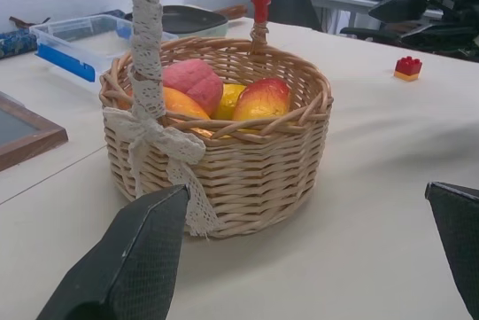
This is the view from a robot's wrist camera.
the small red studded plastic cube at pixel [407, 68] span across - 4.1 centimetres
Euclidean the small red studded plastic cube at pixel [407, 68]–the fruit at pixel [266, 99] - 42.5 centimetres
